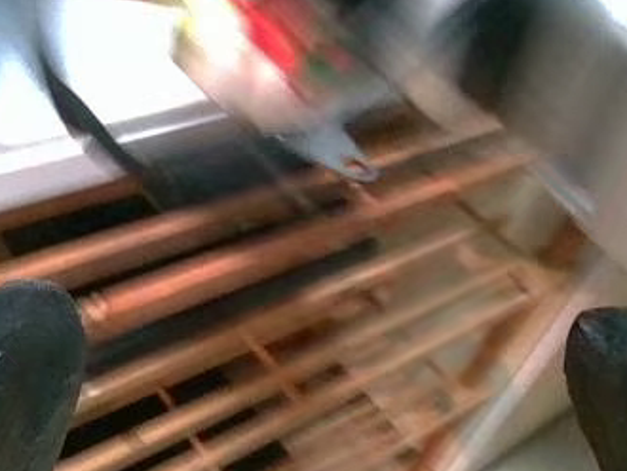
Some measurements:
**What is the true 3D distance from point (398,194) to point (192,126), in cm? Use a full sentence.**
Measured in 3D, the distance from point (398,194) to point (192,126) is 11.6 cm.

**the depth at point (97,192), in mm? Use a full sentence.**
The camera sees point (97,192) at a depth of 345 mm.

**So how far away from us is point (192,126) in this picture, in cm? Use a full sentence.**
Measured from the camera, point (192,126) is 34.7 cm away.

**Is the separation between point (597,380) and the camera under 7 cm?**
no

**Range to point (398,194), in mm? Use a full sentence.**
Point (398,194) appears at a camera distance of 401 mm.

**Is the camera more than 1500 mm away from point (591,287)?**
no

